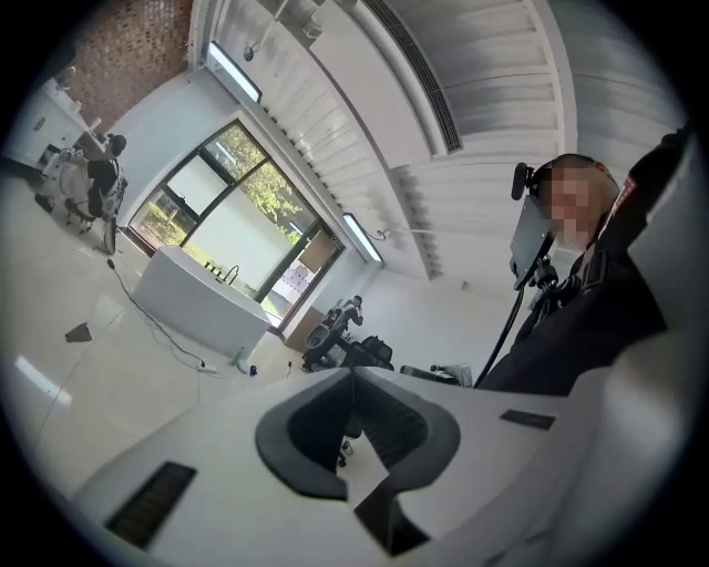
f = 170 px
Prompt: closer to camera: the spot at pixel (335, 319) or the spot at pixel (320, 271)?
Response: the spot at pixel (335, 319)

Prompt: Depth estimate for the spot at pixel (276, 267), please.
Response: about 534 cm

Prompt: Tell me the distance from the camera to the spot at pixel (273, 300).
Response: about 549 cm

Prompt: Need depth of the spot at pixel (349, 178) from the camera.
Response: about 415 cm

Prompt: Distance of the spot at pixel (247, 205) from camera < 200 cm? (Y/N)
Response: N

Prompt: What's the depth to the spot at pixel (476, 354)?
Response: about 373 cm

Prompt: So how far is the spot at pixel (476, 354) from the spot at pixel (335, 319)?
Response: about 405 cm

